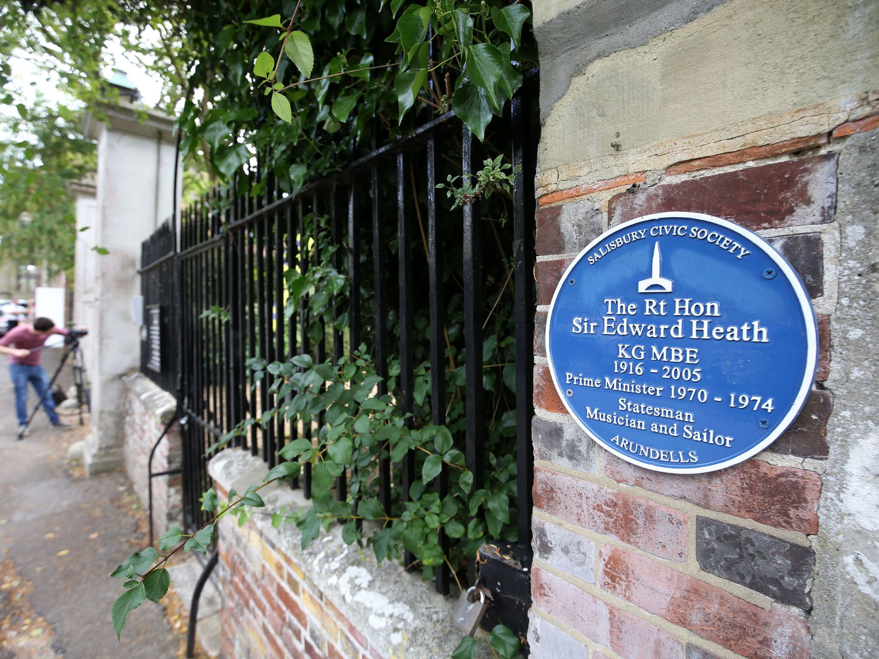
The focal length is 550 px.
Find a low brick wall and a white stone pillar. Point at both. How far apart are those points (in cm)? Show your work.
Low brick wall: pixel (143, 439), depth ~ 405.5 cm
White stone pillar: pixel (115, 271), depth ~ 473.6 cm
Offset in the image plane ~ 144.5 cm
Depth offset = 473.6 - 405.5 = 68.1 cm
Distance = sqrt(offset in the image plane**2 + depth offset**2) = sqrt(144.5**2 + 68.1**2) = 159.7 cm
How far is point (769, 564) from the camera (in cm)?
98.3
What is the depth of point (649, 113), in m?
1.07
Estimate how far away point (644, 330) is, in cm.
106.4
